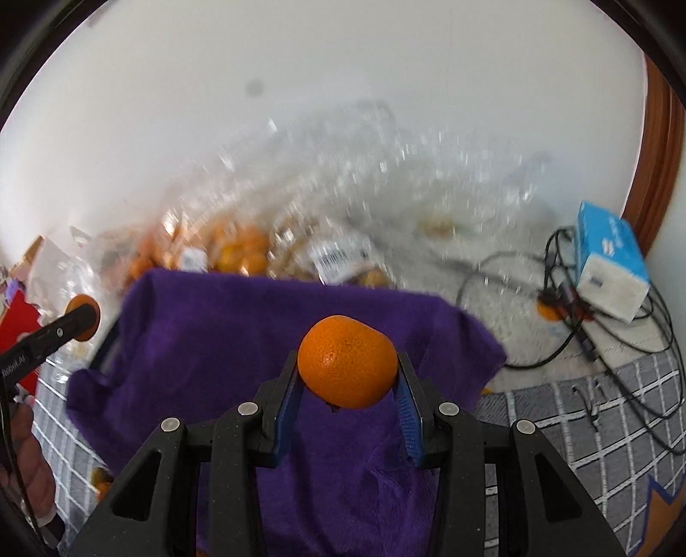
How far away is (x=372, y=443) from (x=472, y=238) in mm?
205

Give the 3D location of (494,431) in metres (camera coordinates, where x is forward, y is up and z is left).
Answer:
(0.066, -0.045, -0.047)

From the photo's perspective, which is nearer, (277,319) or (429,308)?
(429,308)

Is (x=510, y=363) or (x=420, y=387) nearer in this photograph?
(x=420, y=387)

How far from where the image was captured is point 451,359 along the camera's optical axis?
154 millimetres

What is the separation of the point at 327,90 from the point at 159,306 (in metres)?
0.304

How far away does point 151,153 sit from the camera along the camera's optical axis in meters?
0.273

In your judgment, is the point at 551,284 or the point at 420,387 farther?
the point at 551,284

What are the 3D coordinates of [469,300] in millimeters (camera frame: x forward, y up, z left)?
(213, -8, -105)

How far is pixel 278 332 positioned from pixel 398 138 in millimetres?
203

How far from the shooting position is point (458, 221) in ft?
0.777

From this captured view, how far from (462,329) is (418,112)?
226 mm

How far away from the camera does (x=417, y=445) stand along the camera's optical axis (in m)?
0.067

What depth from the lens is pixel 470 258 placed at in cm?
23.5

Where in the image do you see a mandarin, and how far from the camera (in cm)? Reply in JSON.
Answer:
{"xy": [549, 310], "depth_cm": 19.7}

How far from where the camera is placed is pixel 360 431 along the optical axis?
15.3 centimetres

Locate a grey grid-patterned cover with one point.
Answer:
(605,429)

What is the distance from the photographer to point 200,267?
0.249 metres

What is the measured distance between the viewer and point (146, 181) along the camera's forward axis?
30.7cm

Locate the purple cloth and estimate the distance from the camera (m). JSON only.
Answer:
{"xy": [215, 343], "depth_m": 0.213}
